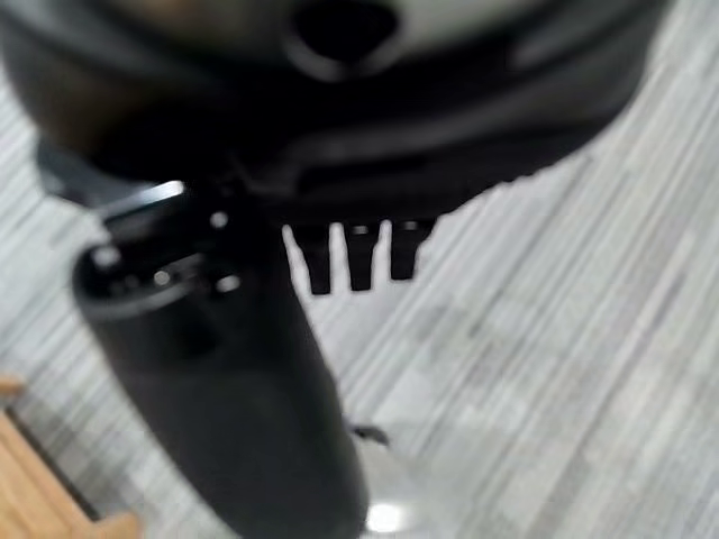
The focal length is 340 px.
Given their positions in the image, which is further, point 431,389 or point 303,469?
point 431,389

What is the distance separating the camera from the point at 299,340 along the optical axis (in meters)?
0.089

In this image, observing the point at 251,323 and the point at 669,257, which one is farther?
the point at 669,257

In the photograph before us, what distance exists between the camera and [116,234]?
0.065m

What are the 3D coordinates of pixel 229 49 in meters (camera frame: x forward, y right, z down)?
(0.049, -0.018, -0.033)

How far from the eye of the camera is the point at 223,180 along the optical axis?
62mm

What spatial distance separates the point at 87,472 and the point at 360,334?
1.847 ft

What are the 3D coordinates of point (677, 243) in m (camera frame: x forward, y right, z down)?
(0.712, 0.673, -0.081)

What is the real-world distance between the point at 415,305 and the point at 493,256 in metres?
0.195

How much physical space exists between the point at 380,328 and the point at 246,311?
0.607 m

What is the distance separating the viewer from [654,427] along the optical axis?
25.06 inches

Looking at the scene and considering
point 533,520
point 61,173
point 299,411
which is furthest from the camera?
point 533,520

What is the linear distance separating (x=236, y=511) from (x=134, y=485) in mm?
699

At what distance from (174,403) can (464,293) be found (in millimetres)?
657

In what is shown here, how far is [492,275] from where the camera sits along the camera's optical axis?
692 millimetres

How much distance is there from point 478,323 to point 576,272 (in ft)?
0.772

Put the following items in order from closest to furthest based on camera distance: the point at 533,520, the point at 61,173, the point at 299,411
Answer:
the point at 61,173 → the point at 299,411 → the point at 533,520

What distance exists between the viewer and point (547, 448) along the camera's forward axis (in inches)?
24.58

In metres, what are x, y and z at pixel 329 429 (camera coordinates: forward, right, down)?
(0.107, -0.009, 0.047)

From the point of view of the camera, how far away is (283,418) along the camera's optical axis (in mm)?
91

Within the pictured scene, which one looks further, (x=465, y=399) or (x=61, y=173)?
(x=465, y=399)

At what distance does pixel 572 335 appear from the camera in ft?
2.193

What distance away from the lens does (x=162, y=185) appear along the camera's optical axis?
0.062 metres
